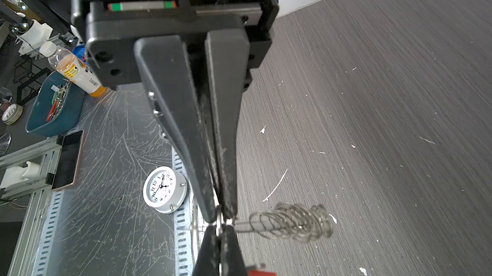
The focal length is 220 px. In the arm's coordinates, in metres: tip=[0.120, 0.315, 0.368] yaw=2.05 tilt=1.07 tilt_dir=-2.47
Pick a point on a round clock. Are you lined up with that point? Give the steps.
Round clock: pixel (165, 188)
Where the gripper would land if it went straight down: (283, 254)
Error right in the image ≈ -0.220 m
Error up in the image ≈ 0.114 m
Image right, in the arm's axes = (cos(yaw), sin(yaw)) = (cos(2.05), sin(2.05)) = (-0.461, 0.887)
Image up, in the arm's axes = (-sin(yaw), cos(yaw)) = (-0.887, -0.461)
Move = error right × image right + error up × image up = -0.220 × (-0.461, 0.887) + 0.114 × (-0.887, -0.461) = (0.000, -0.248) m
New position = tip + move = (0.120, 0.315) + (0.000, -0.248) = (0.120, 0.067) m
Length of the move = √(0.000² + (-0.248)²) = 0.248 m
Lined up (within 0.02 m)? 0.248 ≥ 0.02, so no
